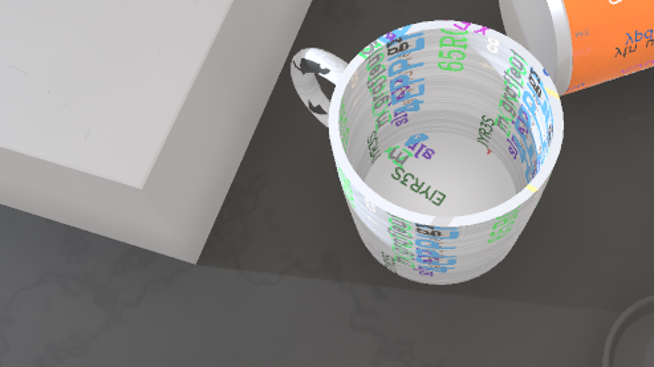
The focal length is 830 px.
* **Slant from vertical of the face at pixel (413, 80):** 3 deg
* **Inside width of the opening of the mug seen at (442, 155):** 3 in
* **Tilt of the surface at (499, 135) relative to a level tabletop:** 86 deg
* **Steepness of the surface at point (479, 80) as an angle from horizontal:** 87 deg
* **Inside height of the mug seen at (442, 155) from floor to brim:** 3 in
